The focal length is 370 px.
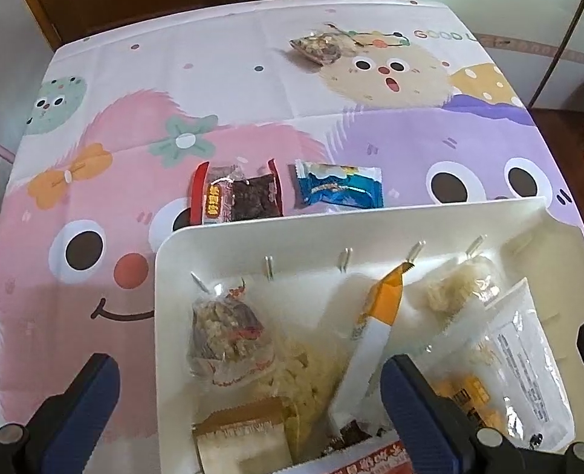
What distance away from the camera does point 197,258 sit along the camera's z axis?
0.252 meters

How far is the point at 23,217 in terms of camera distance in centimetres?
33.1

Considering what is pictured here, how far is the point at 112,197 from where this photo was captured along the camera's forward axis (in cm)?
33.8

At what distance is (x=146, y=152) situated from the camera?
1.188 ft

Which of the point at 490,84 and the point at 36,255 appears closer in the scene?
the point at 36,255

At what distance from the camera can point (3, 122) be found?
0.951m

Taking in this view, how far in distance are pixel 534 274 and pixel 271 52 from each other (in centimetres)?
38.6

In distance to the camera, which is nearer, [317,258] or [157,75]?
[317,258]

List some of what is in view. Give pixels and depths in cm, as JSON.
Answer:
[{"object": "blue packet", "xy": [338, 189], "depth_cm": 31.4}, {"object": "red-and-dark packet", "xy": [239, 197], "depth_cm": 31.6}, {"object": "cream tray", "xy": [477, 226], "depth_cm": 26.4}, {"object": "cartoon-monster cloth", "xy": [187, 104], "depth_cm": 39.2}]

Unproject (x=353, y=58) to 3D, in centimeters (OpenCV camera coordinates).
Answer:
(8.3, -22.3, 42.7)

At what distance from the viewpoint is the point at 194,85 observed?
0.406 meters

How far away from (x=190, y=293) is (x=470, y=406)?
20.7 cm

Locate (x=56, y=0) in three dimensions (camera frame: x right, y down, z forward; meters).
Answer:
(-0.920, -1.012, 1.074)

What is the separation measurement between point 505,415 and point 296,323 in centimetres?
17.3

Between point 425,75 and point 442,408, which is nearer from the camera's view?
point 442,408

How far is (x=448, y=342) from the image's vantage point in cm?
23.4

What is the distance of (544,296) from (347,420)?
0.671 ft

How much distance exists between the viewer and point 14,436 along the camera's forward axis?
0.058 m
